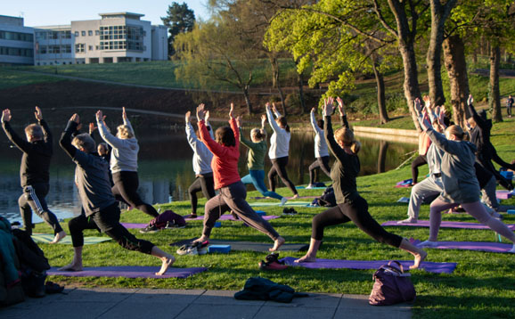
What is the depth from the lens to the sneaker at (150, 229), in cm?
1018.0
